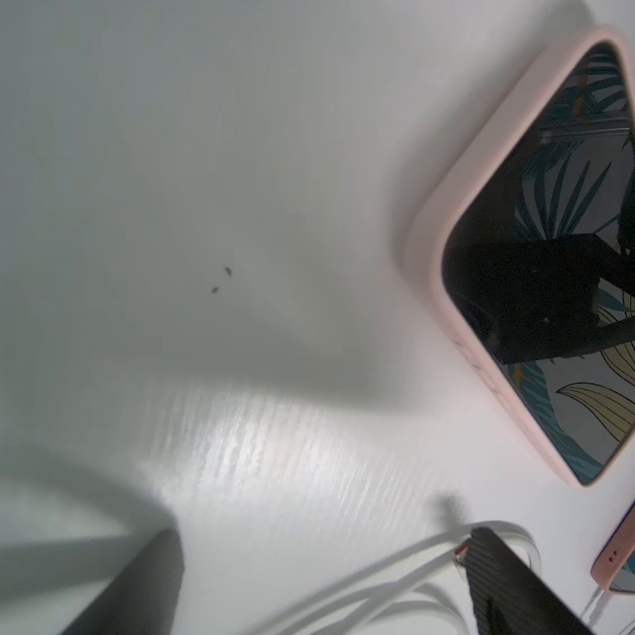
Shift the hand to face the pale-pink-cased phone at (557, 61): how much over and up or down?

Right by 6 cm; up by 10 cm

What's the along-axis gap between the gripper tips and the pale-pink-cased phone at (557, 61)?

Approx. 4 cm

